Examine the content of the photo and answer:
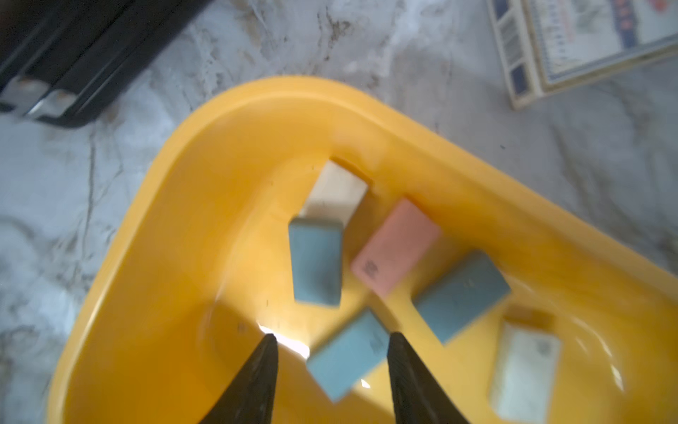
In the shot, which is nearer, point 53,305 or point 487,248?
point 487,248

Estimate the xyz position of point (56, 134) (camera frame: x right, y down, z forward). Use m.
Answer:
(-0.166, -0.043, 0.142)

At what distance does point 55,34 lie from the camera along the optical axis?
3.67 inches

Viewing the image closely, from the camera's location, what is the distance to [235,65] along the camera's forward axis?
0.439 ft

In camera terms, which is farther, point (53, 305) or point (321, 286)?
point (53, 305)

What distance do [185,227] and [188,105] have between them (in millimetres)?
83

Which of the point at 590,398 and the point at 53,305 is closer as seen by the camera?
the point at 590,398

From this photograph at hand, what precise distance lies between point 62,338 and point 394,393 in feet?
0.66

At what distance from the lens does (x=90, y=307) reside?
2.84 inches

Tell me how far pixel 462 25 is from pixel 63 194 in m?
0.25

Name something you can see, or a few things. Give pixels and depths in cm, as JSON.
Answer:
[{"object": "pink eraser", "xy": [397, 249], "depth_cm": 11.8}, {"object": "yellow storage box", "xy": [165, 219], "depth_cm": 7.9}, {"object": "blue eraser", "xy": [348, 358], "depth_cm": 12.2}]

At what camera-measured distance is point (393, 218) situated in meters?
0.12

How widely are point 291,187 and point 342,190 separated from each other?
3.0 centimetres

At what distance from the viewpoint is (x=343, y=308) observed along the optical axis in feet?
0.44

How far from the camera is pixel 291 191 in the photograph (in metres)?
0.13

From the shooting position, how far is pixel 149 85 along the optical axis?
137mm

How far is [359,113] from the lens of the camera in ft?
0.23

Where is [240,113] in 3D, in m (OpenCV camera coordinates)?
(-0.029, -0.028, 0.073)
